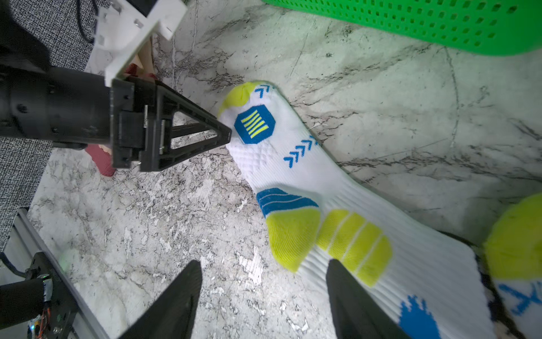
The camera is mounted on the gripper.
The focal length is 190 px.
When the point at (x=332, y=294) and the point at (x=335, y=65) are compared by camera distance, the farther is the point at (x=335, y=65).
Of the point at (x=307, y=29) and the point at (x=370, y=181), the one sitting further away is the point at (x=307, y=29).
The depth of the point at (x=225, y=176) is 0.248 m.
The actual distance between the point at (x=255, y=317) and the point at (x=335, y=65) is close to 0.267 m.
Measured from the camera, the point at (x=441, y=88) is 0.167 m away.
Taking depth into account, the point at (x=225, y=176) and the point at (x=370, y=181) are 0.165 m apart.
